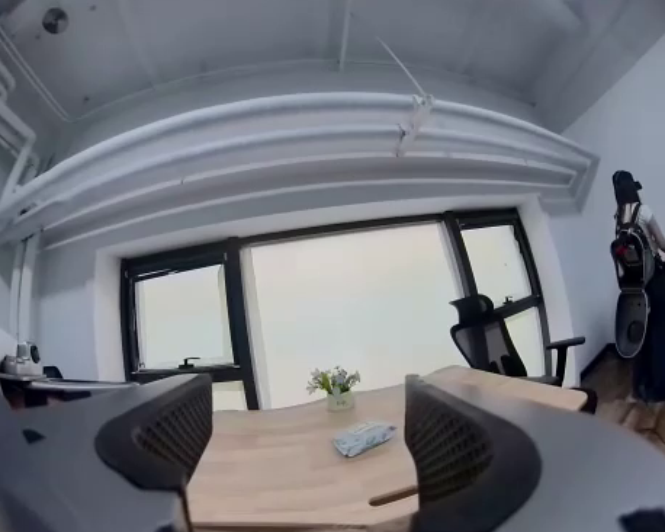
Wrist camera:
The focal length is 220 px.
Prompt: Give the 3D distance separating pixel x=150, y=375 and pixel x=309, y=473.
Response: 1.34 metres

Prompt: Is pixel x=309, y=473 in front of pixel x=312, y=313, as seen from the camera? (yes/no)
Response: yes

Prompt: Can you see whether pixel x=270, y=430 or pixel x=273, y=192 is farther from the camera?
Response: pixel x=273, y=192

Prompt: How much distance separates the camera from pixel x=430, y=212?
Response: 1.69 metres

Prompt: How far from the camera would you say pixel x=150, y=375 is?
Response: 1.08 metres

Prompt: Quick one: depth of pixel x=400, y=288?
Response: 1.59 metres

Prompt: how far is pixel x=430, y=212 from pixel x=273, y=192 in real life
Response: 1.21 metres

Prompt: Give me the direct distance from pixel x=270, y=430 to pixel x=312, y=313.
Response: 0.81 metres

